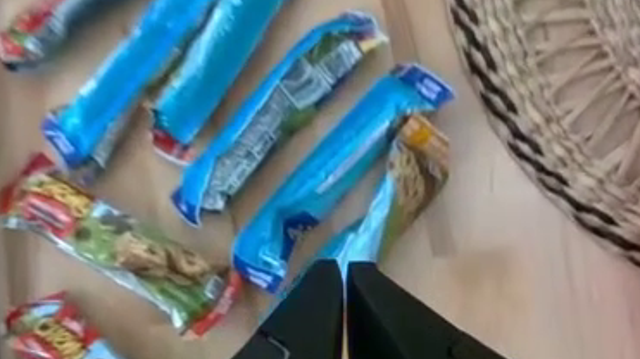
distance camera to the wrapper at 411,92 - 25.7 centimeters
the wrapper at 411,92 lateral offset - Right: 4.4 centimeters
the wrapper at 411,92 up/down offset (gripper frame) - Up: 0.8 centimeters
